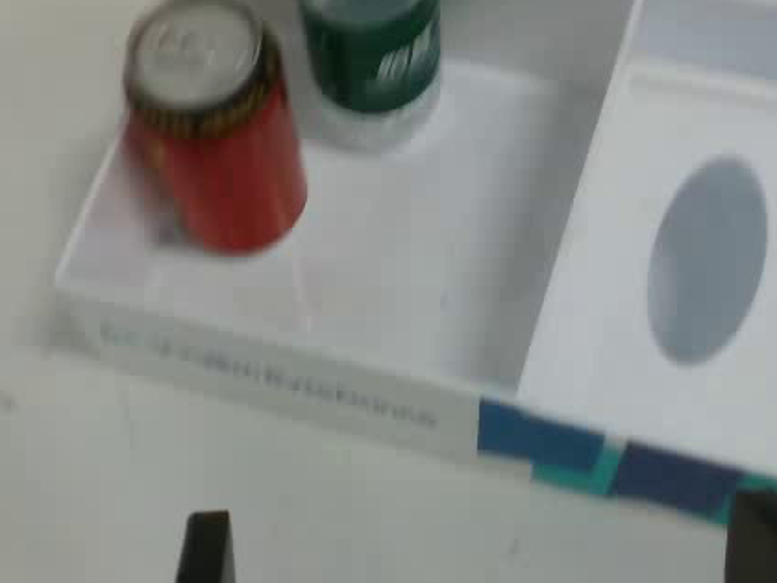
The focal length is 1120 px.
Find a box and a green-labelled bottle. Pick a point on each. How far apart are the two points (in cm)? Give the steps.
Box: pixel (313, 378), depth ≈ 45.2 cm
Green-labelled bottle: pixel (365, 45), depth ≈ 44.9 cm
Offset across the image ≈ 13.5 cm
Depth offset = 45.2 − 44.9 = 0.3 cm
Distance = √(offset across the image² + depth offset²) = √(13.5² + 0.3²) = 13.5 cm
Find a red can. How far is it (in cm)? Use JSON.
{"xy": [215, 124], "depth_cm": 42.0}
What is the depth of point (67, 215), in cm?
53.7
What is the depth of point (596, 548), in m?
0.466
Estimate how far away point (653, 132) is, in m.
0.462
